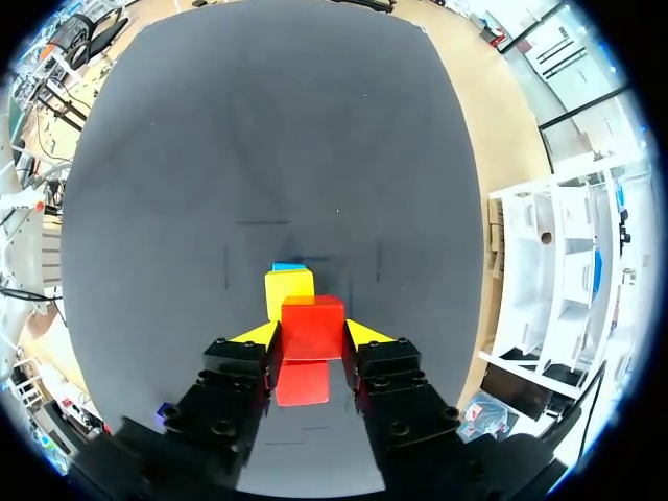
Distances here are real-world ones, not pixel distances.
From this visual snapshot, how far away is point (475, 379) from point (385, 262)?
163.4cm

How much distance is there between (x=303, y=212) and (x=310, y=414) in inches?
9.69

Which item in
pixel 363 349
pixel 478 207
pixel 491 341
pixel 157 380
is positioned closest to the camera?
pixel 363 349

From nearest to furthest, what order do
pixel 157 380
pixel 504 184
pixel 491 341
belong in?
1. pixel 157 380
2. pixel 491 341
3. pixel 504 184

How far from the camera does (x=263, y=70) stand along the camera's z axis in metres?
0.223

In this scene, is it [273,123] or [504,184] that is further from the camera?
[504,184]

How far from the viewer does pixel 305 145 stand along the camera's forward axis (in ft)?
0.746

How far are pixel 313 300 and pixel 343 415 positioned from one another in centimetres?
22.4

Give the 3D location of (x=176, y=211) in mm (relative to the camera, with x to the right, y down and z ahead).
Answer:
(-157, -35, 203)

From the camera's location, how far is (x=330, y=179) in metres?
0.230

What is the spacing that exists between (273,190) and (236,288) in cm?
10.8

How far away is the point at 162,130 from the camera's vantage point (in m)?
0.201

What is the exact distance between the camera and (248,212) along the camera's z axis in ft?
0.707

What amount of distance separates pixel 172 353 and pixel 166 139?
26.0 cm

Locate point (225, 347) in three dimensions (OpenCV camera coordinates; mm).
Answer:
(-38, 42, 76)

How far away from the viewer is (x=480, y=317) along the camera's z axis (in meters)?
1.073

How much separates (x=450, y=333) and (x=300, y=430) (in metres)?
0.240

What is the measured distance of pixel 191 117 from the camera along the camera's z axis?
208mm

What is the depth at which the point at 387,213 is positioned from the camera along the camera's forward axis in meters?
0.238

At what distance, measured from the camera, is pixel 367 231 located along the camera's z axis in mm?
233

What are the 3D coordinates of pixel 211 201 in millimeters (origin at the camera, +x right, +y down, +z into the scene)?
(-115, -44, 210)

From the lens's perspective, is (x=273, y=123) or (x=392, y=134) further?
(x=392, y=134)
